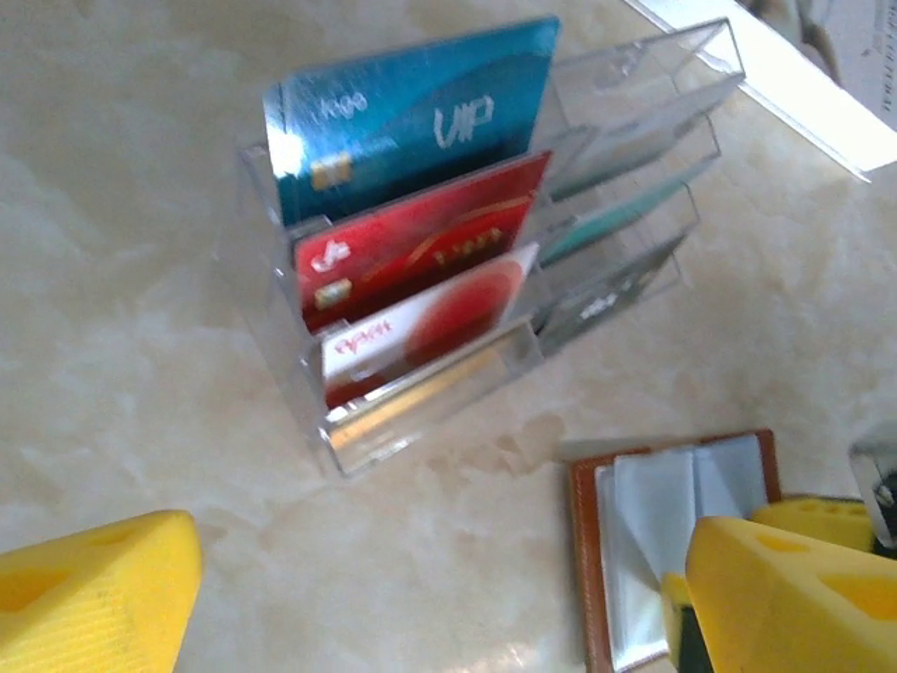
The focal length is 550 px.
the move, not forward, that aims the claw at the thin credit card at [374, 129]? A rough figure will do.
left by 2 cm; up by 6 cm
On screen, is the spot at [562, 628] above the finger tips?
no
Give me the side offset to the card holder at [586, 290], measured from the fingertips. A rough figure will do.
right by 6 cm
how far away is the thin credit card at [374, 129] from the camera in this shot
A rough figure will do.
approximately 14 cm
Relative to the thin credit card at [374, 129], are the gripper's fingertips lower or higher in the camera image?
lower
